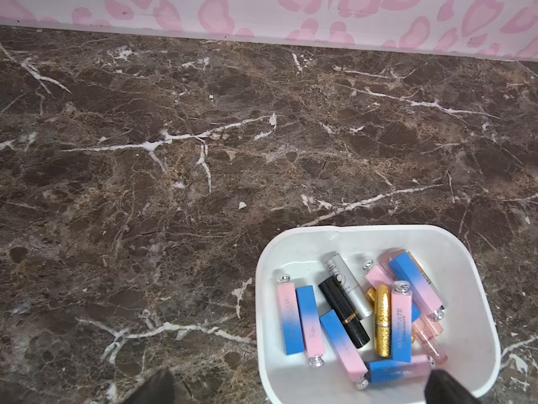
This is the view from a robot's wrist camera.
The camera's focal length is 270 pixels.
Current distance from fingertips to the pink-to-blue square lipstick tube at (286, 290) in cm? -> 21 cm.
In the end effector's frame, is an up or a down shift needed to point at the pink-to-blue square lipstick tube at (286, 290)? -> Down.
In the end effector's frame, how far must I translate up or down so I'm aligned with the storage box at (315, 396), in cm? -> Down 18 cm.
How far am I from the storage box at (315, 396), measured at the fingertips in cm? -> 21 cm.
